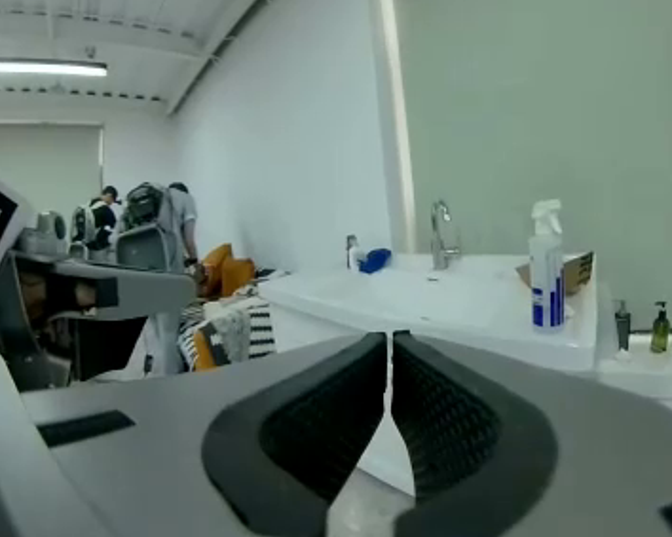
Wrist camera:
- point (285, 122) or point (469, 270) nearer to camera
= point (469, 270)
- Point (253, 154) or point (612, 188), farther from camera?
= point (253, 154)
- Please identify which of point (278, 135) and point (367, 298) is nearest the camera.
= point (367, 298)
